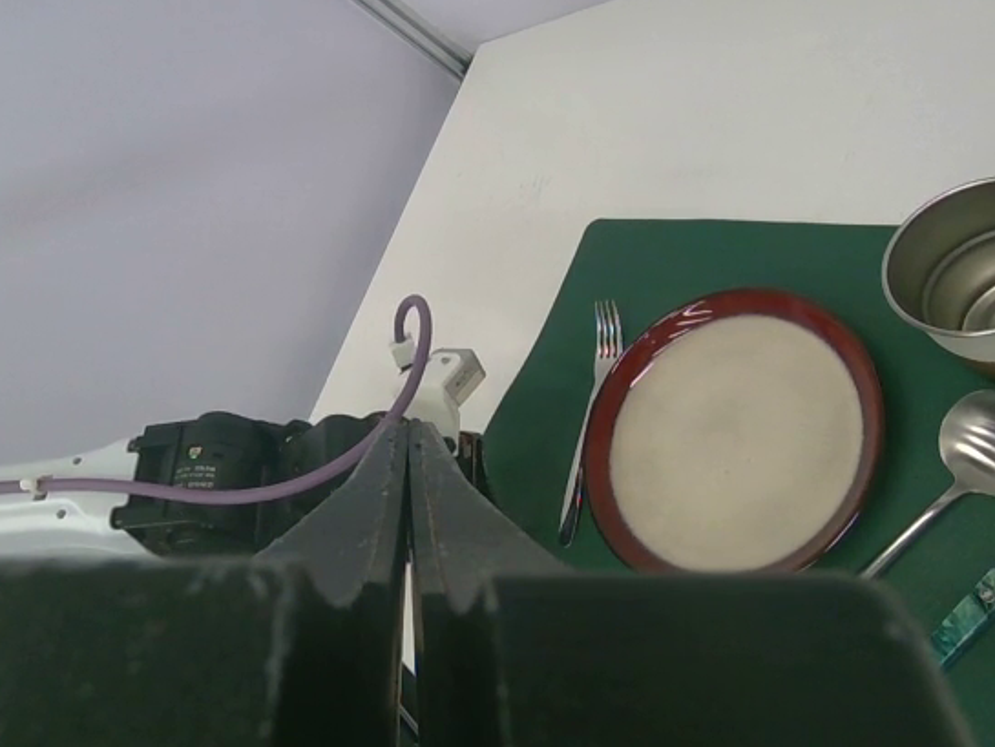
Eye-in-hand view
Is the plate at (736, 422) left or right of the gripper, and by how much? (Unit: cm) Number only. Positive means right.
20.4
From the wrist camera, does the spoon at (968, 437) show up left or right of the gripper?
right
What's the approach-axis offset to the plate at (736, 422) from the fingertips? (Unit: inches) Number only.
6.7
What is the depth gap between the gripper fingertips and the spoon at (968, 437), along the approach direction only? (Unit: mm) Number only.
102
